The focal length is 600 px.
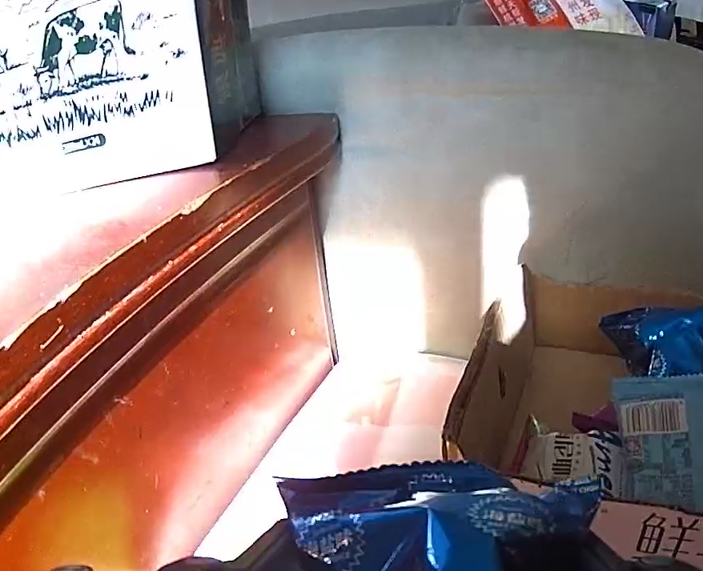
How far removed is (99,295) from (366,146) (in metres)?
0.236

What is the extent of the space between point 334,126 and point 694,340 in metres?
0.262

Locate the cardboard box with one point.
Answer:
(680, 538)

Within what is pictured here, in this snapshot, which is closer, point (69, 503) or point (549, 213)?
point (69, 503)

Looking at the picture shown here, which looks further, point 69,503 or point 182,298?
point 182,298

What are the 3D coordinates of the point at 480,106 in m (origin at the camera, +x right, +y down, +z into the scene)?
(0.078, -0.115, 0.362)

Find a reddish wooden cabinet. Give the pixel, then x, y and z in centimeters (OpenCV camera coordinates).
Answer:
[63, 398], at (-11.9, 4.1, 22.1)

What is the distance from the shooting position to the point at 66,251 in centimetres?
24.2

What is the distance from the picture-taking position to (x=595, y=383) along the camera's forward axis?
36.6 cm

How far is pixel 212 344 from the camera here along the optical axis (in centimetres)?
32.0

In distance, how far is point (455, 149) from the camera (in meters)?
0.380

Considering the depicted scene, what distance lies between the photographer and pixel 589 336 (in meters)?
0.390

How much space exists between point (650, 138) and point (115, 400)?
1.072 feet

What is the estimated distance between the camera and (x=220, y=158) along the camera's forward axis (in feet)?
1.096

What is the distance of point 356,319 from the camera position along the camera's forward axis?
1.551ft

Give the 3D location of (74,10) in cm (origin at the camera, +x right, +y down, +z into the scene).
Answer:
(-15.5, -15.7, 28.0)

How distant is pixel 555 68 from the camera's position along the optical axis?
0.332 m

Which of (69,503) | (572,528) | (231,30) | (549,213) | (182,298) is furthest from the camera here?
(549,213)

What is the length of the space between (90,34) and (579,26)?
1075mm
